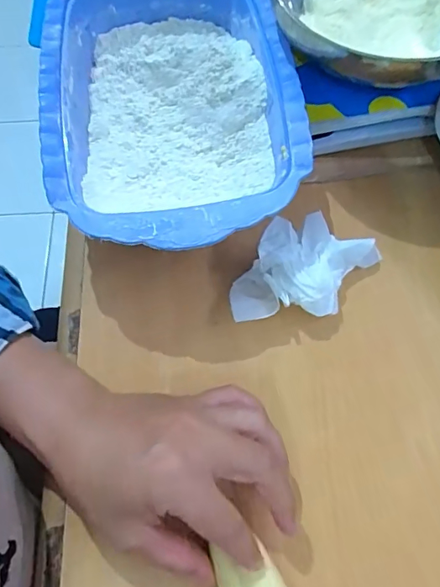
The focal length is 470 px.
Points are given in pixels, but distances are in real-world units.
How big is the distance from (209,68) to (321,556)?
0.326 meters

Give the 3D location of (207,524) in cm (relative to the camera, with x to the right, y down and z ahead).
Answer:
(-0.7, 10.9, 24.9)

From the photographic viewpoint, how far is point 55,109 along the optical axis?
305mm

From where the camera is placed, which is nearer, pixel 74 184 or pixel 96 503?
pixel 96 503

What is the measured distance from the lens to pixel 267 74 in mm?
326

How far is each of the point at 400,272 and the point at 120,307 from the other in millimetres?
201

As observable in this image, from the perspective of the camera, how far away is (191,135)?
0.351m

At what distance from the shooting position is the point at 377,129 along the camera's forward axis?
34.5cm

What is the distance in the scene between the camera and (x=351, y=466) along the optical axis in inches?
12.24

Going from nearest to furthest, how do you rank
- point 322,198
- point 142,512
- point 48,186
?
point 142,512
point 48,186
point 322,198

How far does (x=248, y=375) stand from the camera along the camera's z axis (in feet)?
1.049

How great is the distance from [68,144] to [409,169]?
0.852 ft

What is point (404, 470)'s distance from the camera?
12.19 inches

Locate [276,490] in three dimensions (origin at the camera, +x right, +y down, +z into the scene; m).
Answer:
(0.028, 0.098, 0.261)

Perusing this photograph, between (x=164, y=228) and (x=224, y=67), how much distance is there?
0.153 metres

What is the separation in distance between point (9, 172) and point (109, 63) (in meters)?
1.382

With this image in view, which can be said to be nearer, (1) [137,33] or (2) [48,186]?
(2) [48,186]

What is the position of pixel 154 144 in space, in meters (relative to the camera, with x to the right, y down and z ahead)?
(-0.051, -0.116, 0.347)

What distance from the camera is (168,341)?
0.327 meters

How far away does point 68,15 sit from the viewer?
0.331 meters

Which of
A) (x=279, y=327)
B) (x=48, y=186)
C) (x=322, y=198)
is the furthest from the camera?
(x=322, y=198)

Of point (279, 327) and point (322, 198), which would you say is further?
point (322, 198)

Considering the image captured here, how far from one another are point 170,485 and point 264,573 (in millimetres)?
80
